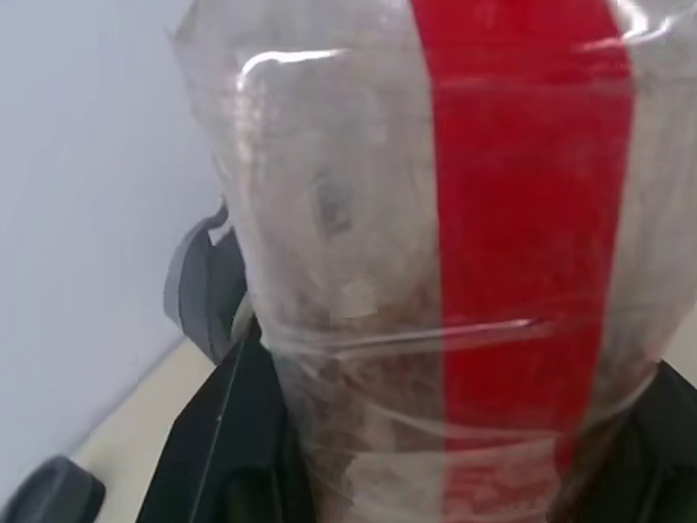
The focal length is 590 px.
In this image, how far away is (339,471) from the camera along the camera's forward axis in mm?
66

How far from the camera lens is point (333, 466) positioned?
0.217 feet

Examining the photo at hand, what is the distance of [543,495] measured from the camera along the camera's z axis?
0.215 feet

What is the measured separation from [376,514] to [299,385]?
1.8 cm

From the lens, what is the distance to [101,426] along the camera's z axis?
0.556 meters

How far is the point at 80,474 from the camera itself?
457mm

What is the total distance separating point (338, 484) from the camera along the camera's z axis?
0.067 metres

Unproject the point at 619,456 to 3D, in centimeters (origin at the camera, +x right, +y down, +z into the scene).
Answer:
(3.0, 2.1, 6.3)

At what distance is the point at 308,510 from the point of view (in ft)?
0.227

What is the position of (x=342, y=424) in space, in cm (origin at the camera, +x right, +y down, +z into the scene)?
(-0.1, 1.7, 6.3)

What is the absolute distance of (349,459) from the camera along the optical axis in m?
0.065

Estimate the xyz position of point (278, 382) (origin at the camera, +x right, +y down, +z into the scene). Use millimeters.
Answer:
(-8, 13, 65)

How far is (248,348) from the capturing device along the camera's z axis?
0.230 ft
